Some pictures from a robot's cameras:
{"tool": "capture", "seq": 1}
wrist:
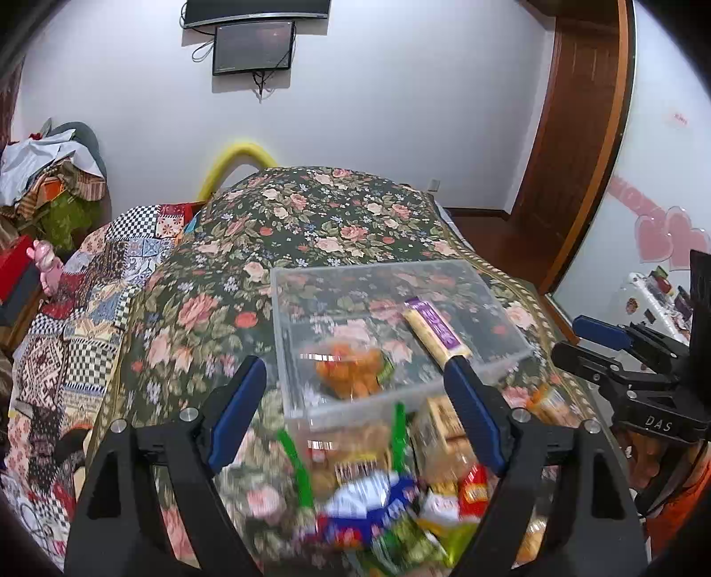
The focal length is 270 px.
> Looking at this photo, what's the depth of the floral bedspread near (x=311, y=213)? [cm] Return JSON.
{"result_cm": 60.3}
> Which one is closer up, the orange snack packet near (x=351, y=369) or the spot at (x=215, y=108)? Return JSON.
{"result": "orange snack packet near (x=351, y=369)"}
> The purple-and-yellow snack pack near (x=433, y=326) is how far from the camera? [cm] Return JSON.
{"result_cm": 31.5}
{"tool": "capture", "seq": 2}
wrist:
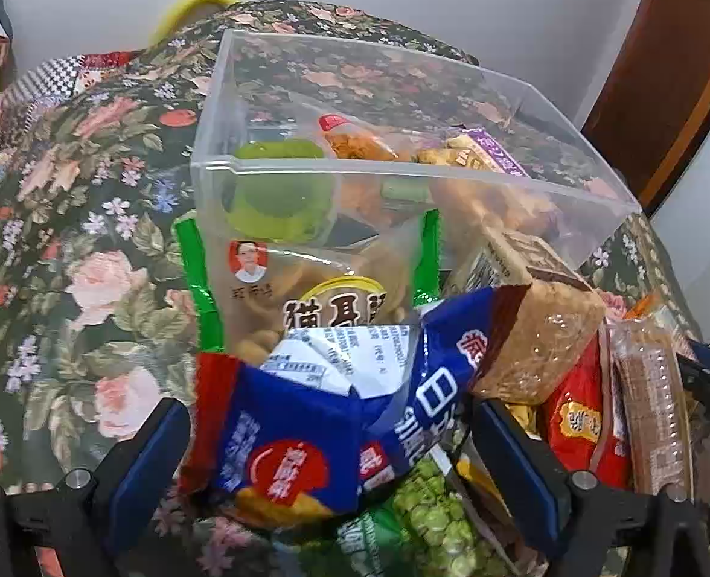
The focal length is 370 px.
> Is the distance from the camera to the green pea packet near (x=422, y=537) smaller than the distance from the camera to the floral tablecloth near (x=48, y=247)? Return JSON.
{"result": true}
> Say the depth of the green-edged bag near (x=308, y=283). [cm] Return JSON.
{"result_cm": 12.2}
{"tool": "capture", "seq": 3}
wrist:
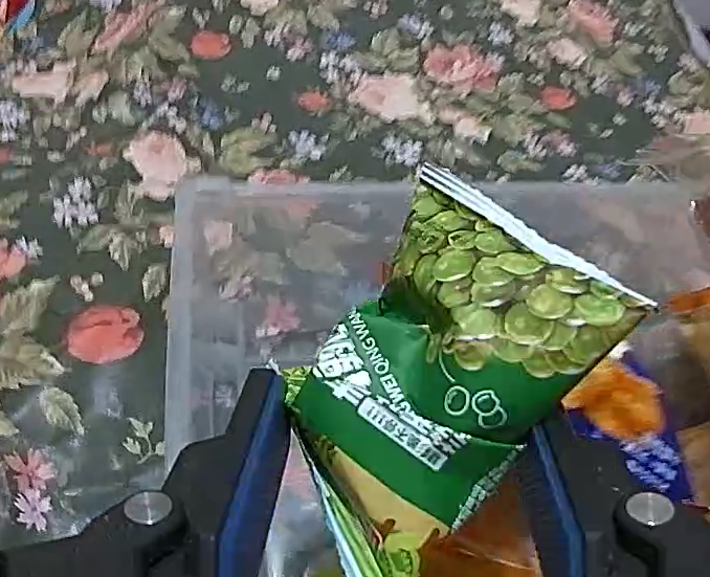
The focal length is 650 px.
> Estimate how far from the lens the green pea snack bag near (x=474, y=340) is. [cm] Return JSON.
{"result_cm": 9.9}
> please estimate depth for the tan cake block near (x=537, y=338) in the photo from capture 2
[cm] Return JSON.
{"result_cm": 12.1}
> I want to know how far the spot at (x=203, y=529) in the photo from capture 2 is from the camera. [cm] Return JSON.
{"result_cm": 10.2}
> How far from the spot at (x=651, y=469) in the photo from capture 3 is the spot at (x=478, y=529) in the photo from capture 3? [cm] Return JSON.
{"result_cm": 5.1}
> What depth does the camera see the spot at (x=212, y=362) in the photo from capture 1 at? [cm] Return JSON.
{"result_cm": 25.9}
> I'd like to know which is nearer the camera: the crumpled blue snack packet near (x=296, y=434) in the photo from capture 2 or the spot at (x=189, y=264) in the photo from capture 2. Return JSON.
{"result": "crumpled blue snack packet near (x=296, y=434) in the photo from capture 2"}
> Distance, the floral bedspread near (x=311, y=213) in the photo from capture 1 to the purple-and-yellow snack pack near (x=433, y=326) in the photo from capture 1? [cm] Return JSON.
{"result_cm": 40.8}
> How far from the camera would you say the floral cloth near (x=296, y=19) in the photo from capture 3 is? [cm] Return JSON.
{"result_cm": 45.4}
